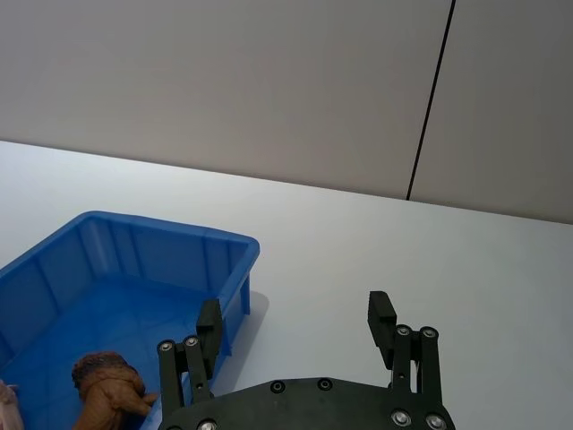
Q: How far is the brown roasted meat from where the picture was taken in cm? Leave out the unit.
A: 22.6
